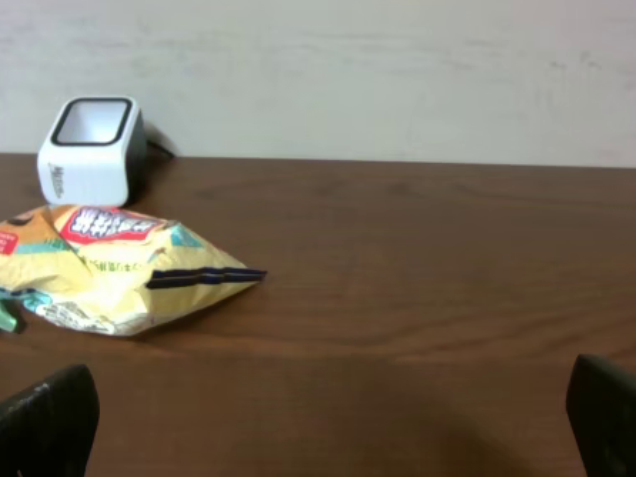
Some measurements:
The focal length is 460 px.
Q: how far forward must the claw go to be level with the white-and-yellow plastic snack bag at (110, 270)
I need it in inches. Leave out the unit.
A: 8.4
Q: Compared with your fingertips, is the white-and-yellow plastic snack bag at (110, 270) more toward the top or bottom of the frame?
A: top
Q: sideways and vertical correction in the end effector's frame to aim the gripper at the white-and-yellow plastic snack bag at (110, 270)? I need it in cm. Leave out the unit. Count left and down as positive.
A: (15.2, 8.7)
